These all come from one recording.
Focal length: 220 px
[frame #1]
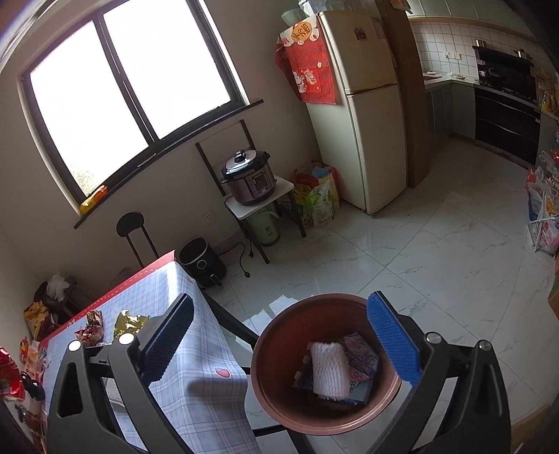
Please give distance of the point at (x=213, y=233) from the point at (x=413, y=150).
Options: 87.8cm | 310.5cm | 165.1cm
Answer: 165.1cm
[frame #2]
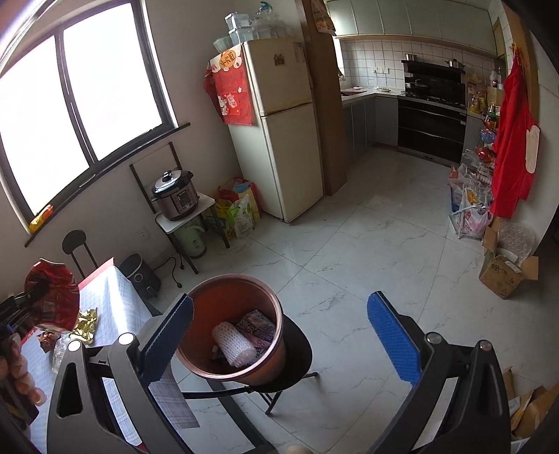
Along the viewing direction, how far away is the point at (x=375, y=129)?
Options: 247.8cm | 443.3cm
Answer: 247.8cm
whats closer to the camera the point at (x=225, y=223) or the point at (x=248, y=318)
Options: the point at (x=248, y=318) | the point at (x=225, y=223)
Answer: the point at (x=248, y=318)
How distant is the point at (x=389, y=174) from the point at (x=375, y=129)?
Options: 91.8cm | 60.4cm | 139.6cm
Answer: 91.8cm
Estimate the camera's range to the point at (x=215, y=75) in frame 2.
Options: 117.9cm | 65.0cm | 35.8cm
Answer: 117.9cm
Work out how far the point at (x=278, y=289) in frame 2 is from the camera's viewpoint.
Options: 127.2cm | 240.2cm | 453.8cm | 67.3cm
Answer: 127.2cm
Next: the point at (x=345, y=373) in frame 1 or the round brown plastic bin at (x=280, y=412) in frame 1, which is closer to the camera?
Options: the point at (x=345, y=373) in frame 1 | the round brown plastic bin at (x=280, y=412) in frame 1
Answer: the round brown plastic bin at (x=280, y=412) in frame 1
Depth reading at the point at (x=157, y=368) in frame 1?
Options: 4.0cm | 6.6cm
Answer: 6.6cm
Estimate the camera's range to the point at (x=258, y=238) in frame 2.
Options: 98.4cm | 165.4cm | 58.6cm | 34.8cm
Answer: 165.4cm
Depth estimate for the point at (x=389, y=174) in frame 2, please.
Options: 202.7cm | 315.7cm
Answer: 202.7cm
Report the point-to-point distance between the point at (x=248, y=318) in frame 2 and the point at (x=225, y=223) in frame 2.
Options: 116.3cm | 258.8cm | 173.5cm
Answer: 116.3cm
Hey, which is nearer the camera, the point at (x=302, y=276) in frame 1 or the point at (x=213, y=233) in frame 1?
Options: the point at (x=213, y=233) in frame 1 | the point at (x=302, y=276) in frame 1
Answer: the point at (x=302, y=276) in frame 1
